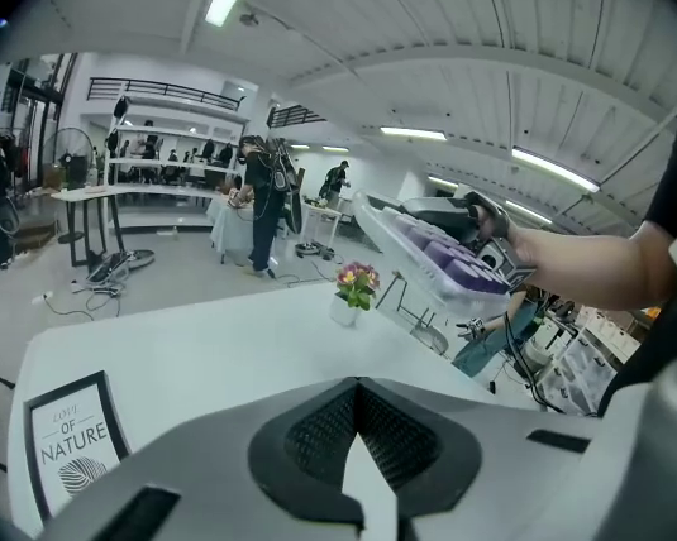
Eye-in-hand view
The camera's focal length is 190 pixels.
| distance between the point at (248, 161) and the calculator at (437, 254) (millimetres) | 1989 |
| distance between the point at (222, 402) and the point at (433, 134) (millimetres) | 3618 |
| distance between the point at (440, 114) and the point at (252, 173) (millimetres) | 2974 |
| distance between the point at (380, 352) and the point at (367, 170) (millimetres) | 5335 |
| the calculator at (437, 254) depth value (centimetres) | 11.3 |
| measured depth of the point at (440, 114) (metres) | 2.340 |
